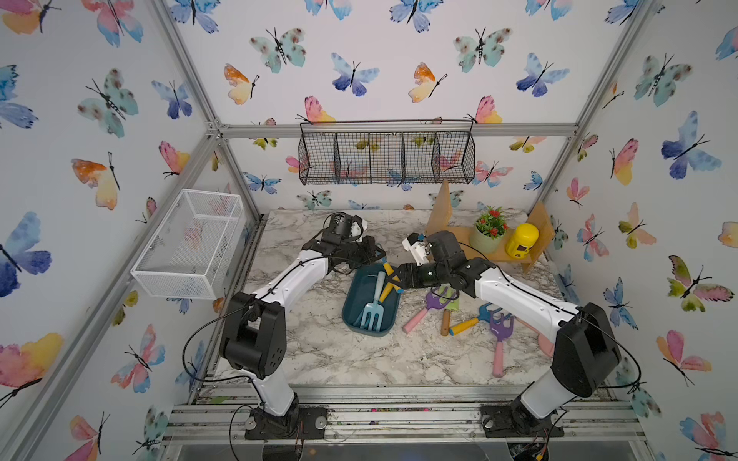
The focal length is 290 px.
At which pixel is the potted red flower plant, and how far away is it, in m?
(492, 217), 0.901 m
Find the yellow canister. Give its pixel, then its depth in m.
(525, 236), 0.921 m
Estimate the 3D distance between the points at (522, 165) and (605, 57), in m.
0.366
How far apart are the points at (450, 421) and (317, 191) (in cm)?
92.8
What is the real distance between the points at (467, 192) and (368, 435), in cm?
92.9
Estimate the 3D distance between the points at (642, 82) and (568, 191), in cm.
38.0
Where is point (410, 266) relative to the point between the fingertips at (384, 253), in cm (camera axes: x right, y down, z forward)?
6.3, 2.6, -14.3
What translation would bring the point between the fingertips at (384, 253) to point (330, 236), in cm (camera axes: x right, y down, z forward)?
-13.5, -4.8, -16.6
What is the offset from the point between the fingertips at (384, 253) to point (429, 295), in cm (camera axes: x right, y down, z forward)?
15.5, 14.4, 10.3
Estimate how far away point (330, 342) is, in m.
0.892
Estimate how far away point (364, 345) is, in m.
0.889
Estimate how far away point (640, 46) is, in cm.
75.7
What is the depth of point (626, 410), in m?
0.784
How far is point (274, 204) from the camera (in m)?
1.243
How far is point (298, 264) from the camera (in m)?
0.590
